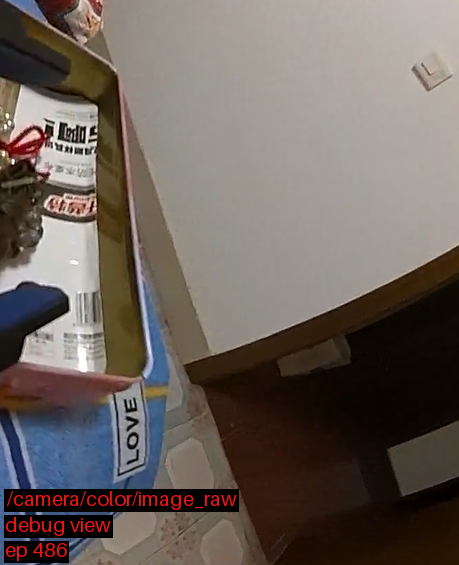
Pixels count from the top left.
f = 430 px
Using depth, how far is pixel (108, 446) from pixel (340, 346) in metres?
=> About 1.71 meters.
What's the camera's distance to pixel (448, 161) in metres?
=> About 0.97 meters.
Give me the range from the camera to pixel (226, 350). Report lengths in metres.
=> About 1.28 meters.
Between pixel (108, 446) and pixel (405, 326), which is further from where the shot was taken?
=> Pixel (405, 326).
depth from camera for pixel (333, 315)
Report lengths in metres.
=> About 1.13 meters.
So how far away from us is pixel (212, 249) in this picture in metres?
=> About 1.28 meters.
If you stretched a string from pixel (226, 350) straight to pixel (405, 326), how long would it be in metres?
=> About 1.63 meters.
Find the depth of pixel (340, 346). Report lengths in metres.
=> About 1.80 meters.
